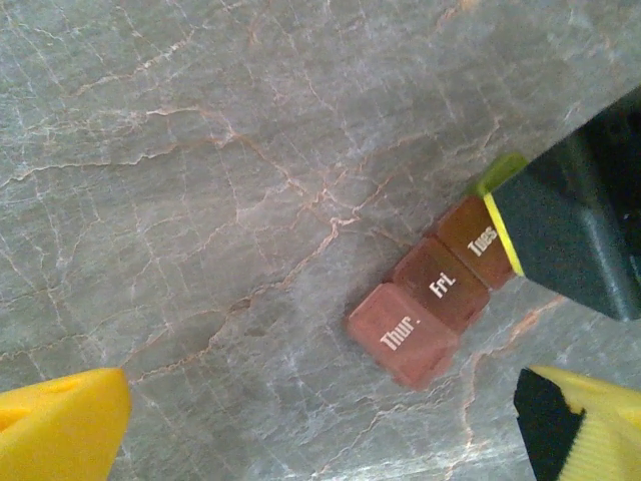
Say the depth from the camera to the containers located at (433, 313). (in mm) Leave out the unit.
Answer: 166
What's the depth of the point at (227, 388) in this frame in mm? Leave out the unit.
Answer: 174
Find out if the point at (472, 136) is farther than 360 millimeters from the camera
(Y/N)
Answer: N.
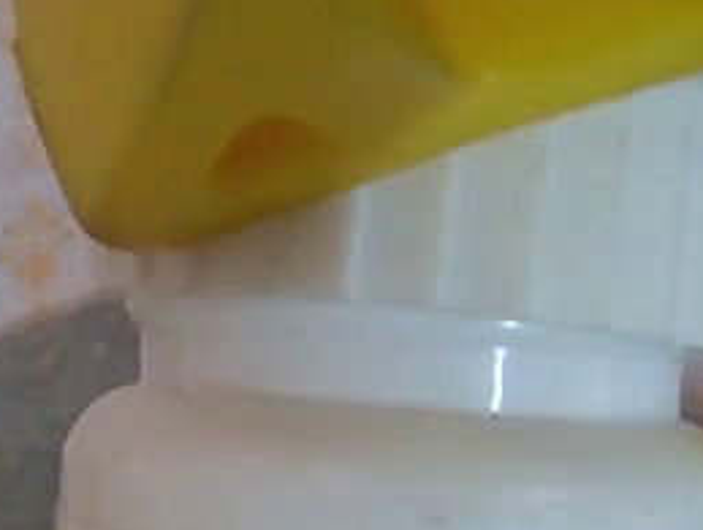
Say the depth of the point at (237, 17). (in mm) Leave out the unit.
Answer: 44
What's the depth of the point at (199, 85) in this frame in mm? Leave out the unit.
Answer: 47
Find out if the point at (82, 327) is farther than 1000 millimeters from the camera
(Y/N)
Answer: N.
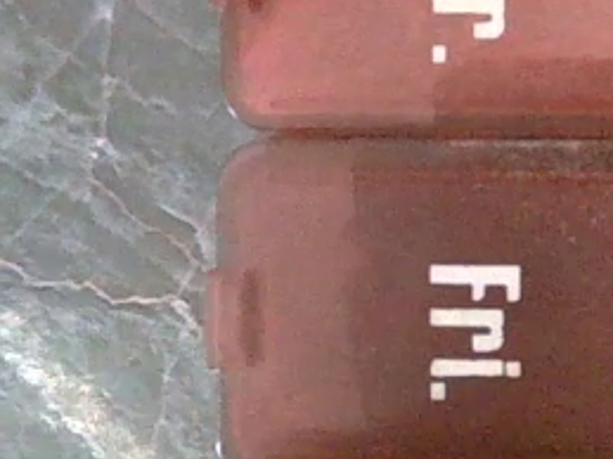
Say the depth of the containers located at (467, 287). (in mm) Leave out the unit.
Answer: 71
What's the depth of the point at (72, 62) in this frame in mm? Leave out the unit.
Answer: 126
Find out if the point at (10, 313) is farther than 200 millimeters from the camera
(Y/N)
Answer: N.
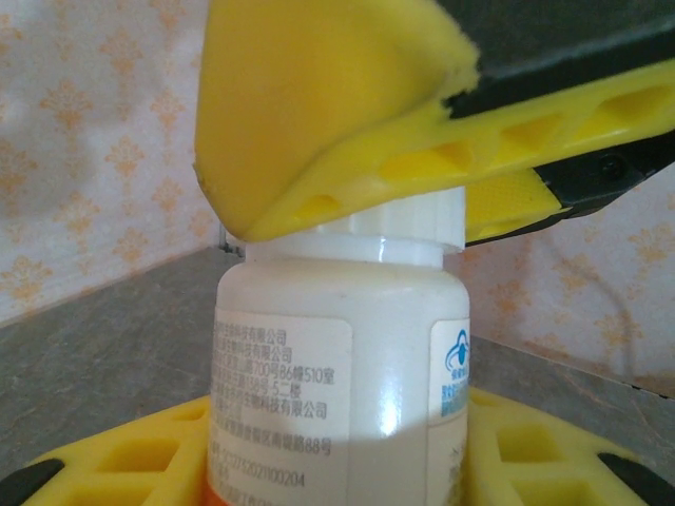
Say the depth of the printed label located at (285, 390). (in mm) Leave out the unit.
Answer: 57
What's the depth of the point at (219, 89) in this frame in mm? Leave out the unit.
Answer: 53
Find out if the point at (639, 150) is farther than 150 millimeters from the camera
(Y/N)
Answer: N.
